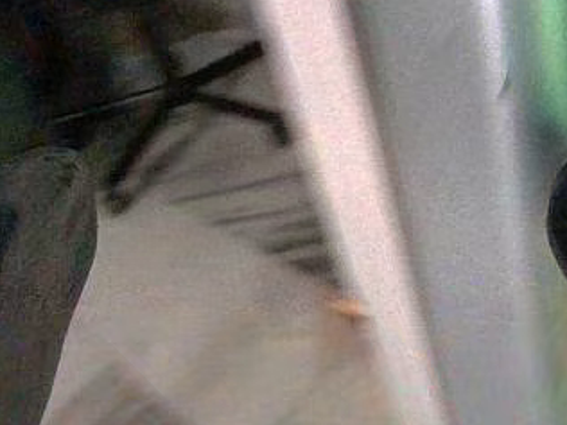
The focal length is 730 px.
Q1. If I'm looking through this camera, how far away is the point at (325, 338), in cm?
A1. 93.2 cm

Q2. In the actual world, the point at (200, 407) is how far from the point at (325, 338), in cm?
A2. 17.5 cm

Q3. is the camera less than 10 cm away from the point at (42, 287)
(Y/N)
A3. Y

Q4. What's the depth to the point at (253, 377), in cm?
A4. 92.7 cm

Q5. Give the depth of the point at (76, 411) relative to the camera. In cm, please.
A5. 95.9 cm

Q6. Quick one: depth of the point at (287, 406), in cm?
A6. 90.0 cm

